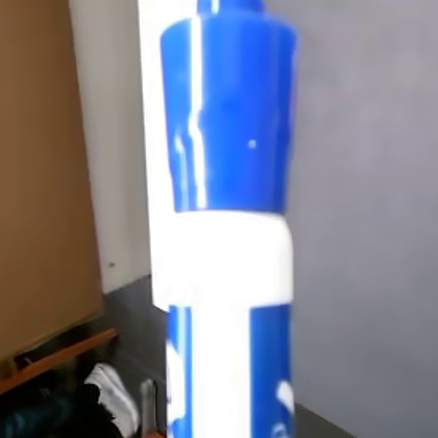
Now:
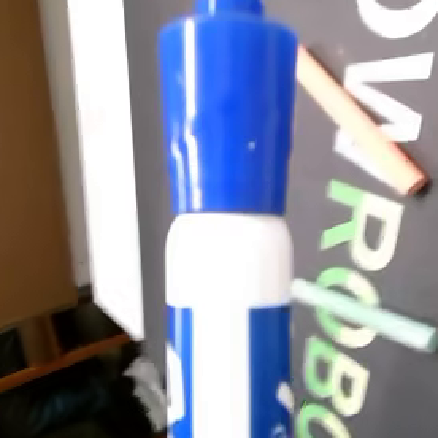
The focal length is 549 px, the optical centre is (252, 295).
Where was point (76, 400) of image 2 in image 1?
[39, 414]
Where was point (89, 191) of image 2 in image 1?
[155, 185]
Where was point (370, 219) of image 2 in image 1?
out of view
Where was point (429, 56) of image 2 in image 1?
out of view
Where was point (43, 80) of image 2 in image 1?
[73, 64]
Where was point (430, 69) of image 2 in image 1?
out of view
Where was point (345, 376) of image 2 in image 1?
out of view
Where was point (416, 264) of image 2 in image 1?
out of view
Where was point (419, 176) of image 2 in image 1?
out of view
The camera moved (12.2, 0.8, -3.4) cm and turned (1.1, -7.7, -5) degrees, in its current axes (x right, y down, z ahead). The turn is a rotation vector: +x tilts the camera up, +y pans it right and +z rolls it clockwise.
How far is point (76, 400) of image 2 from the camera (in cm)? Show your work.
Same point in image 1: (39, 414)
Lens distortion: small
With the camera's turn undone = (39, 414) rotated by (-1.1, 7.7, 5) degrees = (110, 405)
Shift in x = 110 − 76 = 34 px
Pixels from centre = 110 − 252 = -142 px
Depth = (focal length × move right − pixels from centre × move ahead) / shift = (549 × 12.2 − (-142) × (-3.4)) / 34 = (6697.8 − 482.8) / 34 = 6215 / 34 = 182.8 cm
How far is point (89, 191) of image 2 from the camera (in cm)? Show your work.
Same point in image 1: (155, 185)
Lens distortion: small
With the camera's turn undone = (155, 185) rotated by (-1.1, 7.7, 5) degrees = (239, 193)
Shift in x = 239 − 89 = 150 px
Pixels from centre = 239 − 252 = -13 px
Depth = (focal length × move right − pixels from centre × move ahead) / shift = (549 × 12.2 − (-13) × (-3.4)) / 150 = (6697.8 − 44.2) / 150 = 6653.6 / 150 = 44.4 cm
